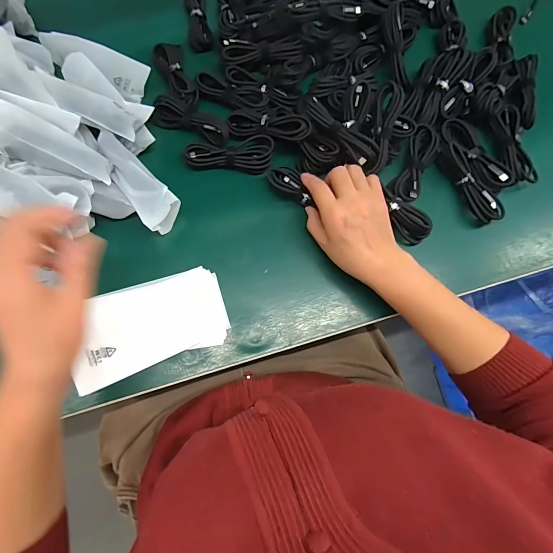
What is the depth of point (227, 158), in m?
0.419
